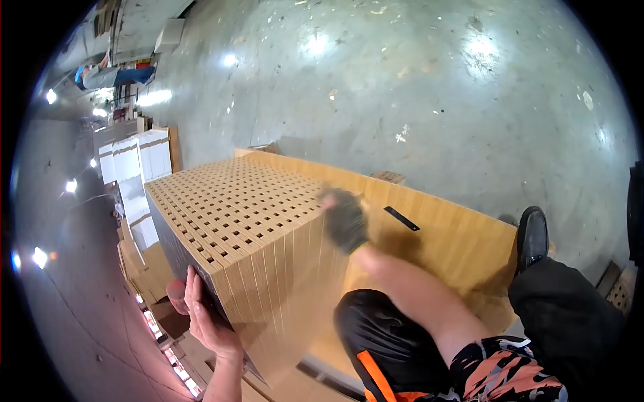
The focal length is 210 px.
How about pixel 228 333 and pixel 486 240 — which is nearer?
pixel 228 333

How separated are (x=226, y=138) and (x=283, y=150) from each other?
470 millimetres

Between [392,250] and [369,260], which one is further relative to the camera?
[392,250]

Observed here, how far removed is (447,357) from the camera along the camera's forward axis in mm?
190

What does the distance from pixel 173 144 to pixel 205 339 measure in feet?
6.436

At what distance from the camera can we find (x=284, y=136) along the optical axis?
2.546 ft

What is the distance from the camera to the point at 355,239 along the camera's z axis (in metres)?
0.398

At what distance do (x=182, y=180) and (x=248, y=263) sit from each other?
406 mm

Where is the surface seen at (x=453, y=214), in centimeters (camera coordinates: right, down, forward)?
(28.6, 0.3, 41.6)

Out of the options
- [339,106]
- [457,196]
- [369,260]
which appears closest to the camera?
[369,260]

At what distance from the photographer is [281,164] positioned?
2.132 ft

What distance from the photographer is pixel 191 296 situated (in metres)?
0.234

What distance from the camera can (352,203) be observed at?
399 mm

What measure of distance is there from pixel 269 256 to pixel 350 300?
18.8 cm

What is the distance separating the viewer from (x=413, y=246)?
1.618 feet

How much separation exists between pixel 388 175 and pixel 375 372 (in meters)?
0.479

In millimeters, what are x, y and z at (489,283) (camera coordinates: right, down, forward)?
(425, 187, 404)

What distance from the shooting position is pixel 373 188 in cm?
50.3

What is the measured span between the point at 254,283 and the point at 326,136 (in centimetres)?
55.4

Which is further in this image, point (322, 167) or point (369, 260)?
point (322, 167)

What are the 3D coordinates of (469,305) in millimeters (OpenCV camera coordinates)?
(399, 263, 445)

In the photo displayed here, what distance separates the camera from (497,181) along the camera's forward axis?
43.2cm

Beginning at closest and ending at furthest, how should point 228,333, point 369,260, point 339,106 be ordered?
1. point 228,333
2. point 369,260
3. point 339,106
